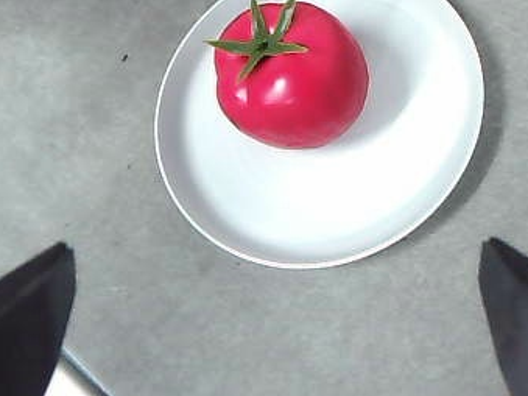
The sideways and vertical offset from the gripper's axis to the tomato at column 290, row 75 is 6 millimeters right and 43 millimeters down.
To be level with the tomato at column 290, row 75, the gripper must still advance 218 millimeters.
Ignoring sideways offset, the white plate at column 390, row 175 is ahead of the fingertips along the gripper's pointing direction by 225 millimeters.
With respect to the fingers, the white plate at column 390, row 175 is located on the right.
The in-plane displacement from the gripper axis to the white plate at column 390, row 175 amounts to 59 millimeters right and 101 millimeters down.
